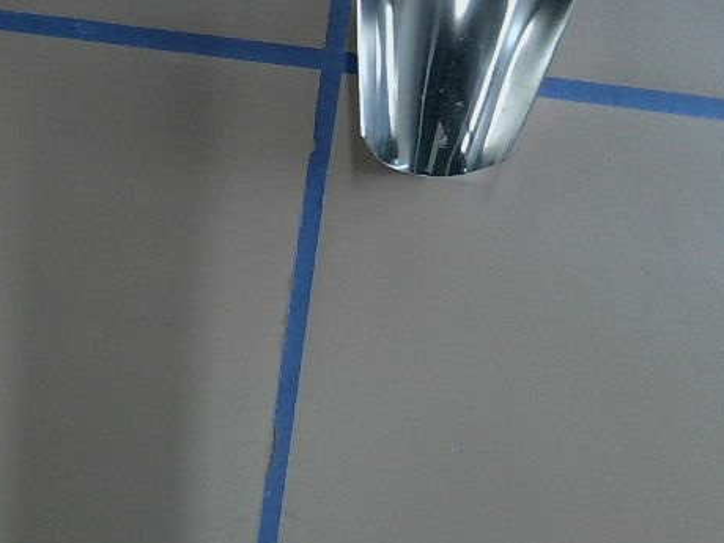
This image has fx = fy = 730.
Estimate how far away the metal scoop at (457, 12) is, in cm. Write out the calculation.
True span ≈ 9.0 cm
Opposite edges: (359, 12), (568, 12)
Apparent span = 568 − 359 = 209 px
Distance from the camera = focal length × true span ÷ apparent span = 730 × 9.0 ÷ 209 = 31.4 cm
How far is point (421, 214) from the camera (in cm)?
35.5
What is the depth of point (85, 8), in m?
0.357
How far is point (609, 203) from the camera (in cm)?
35.2
